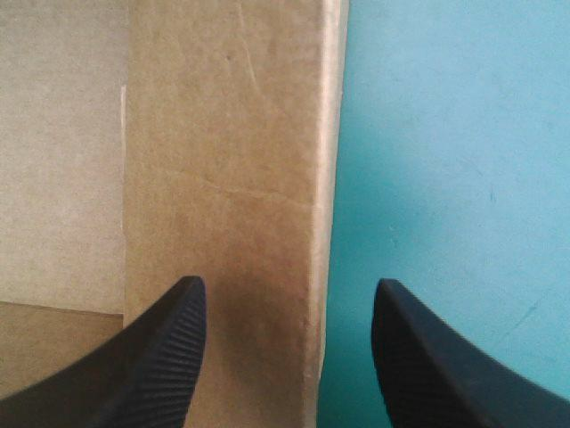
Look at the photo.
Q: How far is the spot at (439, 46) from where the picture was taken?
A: About 0.192 metres from the camera.
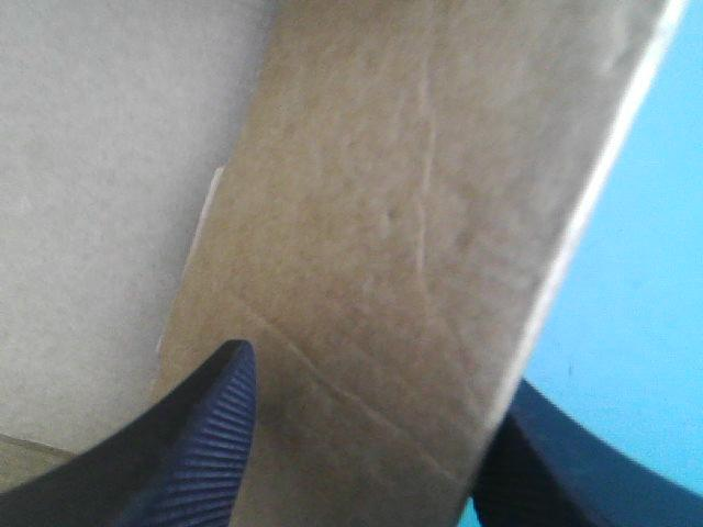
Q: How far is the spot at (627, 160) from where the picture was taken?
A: About 0.192 metres from the camera.
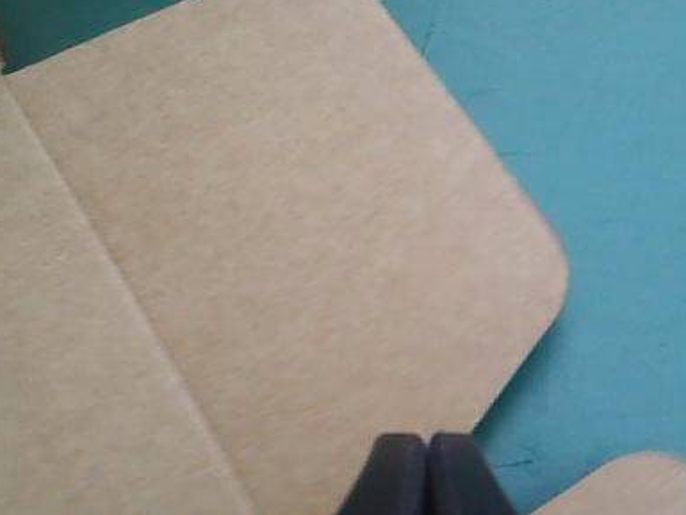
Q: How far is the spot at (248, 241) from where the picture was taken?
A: About 0.242 metres from the camera.
